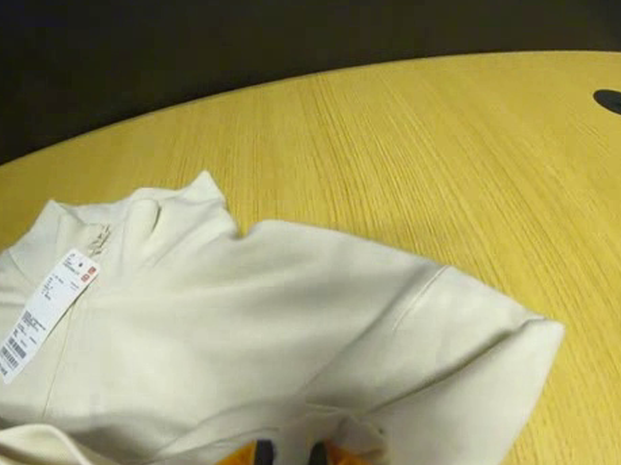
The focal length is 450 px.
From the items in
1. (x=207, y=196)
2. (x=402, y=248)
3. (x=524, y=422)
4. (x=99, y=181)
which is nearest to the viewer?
(x=524, y=422)

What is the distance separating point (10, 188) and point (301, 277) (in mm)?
380

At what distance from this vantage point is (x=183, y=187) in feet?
1.083

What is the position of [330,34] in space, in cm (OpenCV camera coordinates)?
(2.3, -22.5, 39.3)

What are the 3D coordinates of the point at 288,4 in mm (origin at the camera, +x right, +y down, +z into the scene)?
(-17, -245, 358)

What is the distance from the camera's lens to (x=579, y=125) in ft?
1.022

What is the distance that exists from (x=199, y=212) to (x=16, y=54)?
297 mm

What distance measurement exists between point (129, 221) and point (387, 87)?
10.63 inches

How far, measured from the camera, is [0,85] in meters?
0.354

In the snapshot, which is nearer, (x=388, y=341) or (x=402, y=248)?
(x=388, y=341)

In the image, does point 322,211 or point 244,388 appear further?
point 322,211

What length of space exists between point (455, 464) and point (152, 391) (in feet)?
0.511

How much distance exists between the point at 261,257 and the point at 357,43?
0.966 ft

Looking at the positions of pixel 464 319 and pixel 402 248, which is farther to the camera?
pixel 402 248

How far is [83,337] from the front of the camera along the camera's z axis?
0.239 meters

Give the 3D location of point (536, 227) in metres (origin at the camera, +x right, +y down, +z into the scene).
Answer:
(0.141, -0.006, 0.245)

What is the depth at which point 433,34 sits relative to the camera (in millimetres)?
402

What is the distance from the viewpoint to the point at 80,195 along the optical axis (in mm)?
355

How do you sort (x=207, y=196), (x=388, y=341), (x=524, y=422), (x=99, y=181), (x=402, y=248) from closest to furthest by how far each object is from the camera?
(x=524, y=422), (x=388, y=341), (x=402, y=248), (x=207, y=196), (x=99, y=181)

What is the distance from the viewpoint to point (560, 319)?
7.78 inches

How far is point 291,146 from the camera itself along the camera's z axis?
13.58 inches

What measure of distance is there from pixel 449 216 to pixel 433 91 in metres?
0.180

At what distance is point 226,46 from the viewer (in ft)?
1.287
